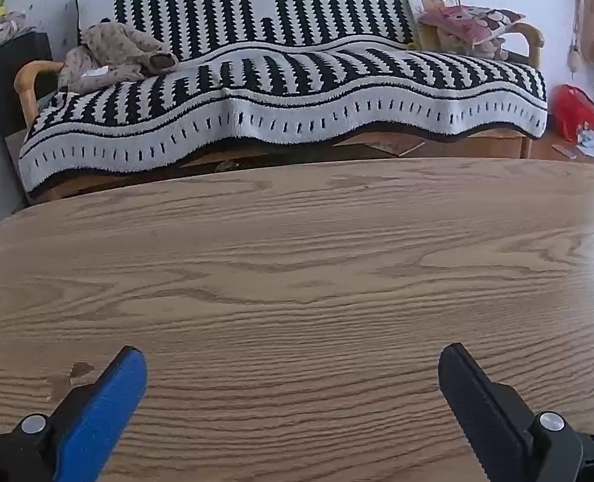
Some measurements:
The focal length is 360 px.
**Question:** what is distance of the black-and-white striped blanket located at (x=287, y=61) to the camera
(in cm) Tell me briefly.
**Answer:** 91.3 centimeters from the camera.

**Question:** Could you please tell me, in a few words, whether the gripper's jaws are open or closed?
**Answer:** Open, holding nothing

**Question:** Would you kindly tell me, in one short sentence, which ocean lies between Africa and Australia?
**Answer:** The Indian Ocean lies between Africa and Australia.

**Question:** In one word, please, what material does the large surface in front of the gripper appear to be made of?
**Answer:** Wood

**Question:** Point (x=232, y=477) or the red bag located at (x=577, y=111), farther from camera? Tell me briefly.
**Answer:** Looks like the red bag located at (x=577, y=111).

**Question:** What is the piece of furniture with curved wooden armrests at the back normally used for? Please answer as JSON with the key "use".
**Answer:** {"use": "sitting"}

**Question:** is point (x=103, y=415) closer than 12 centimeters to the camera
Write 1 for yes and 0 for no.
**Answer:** 1

